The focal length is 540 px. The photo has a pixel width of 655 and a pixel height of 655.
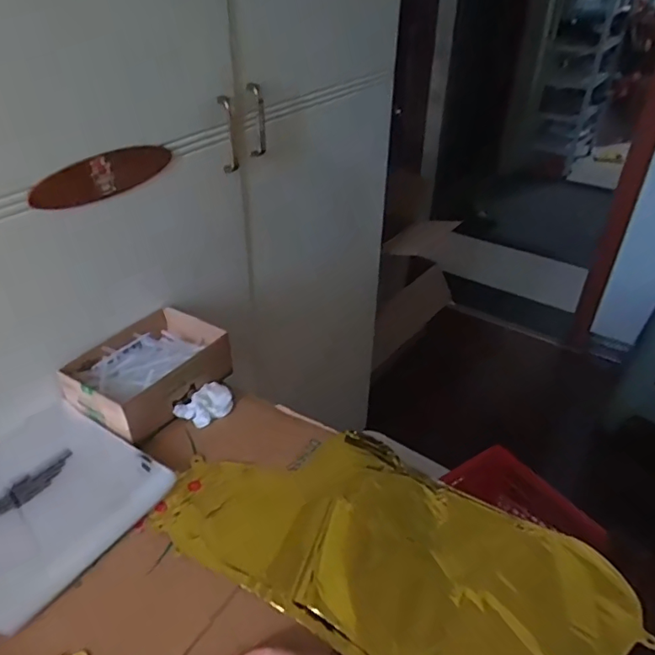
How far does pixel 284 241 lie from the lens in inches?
55.16

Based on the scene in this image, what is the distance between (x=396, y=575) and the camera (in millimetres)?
510

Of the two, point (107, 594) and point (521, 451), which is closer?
point (107, 594)

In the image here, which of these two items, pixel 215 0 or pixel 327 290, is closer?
pixel 215 0

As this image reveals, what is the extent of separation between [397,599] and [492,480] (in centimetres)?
61.5

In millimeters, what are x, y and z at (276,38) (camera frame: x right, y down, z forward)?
(-128, -713, 1330)

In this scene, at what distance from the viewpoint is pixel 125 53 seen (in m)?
0.676

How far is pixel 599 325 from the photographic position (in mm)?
2269

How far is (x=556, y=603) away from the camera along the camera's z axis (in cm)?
49.5

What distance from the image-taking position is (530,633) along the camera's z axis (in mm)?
476

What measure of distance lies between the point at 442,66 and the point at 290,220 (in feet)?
5.495

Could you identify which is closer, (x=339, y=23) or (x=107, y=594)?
(x=107, y=594)

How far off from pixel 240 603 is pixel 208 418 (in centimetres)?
24.6

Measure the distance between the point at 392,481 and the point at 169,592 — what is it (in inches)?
10.07

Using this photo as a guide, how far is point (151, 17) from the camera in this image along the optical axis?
665mm

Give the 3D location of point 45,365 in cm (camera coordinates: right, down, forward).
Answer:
(-35.8, 4.9, 66.2)

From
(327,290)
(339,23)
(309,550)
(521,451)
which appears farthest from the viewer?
(521,451)

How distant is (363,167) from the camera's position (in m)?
1.243

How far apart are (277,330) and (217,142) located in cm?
76.3

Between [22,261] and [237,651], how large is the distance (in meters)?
0.503

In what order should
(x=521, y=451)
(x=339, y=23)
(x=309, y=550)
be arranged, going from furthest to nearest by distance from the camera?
(x=521, y=451)
(x=339, y=23)
(x=309, y=550)

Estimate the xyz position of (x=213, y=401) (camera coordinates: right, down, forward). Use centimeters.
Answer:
(-14.7, 9.5, 67.9)

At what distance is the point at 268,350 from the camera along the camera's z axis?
1.461 meters
